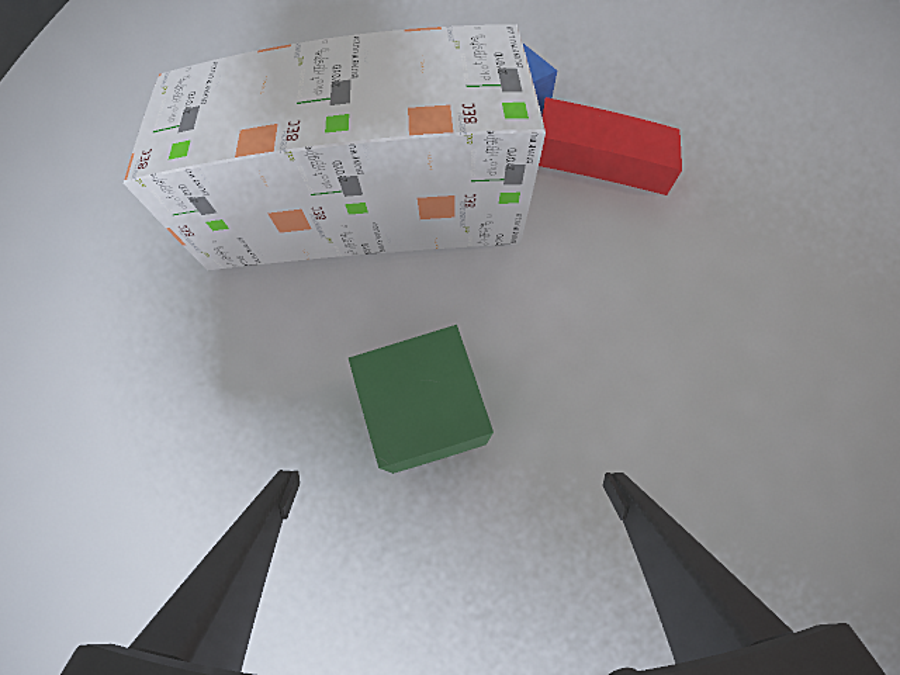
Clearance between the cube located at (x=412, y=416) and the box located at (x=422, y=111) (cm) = 5.4cm
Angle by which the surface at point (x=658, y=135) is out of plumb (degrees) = 90°
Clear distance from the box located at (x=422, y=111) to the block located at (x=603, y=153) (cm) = 1.4cm
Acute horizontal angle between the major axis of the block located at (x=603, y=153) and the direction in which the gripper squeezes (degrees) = 12°
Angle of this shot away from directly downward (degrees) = 18°
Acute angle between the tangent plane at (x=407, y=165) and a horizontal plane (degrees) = 90°
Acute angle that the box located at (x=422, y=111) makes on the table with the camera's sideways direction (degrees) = 4°
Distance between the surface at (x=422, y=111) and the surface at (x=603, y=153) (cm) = 11.3cm
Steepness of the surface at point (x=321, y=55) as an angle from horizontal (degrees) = 0°
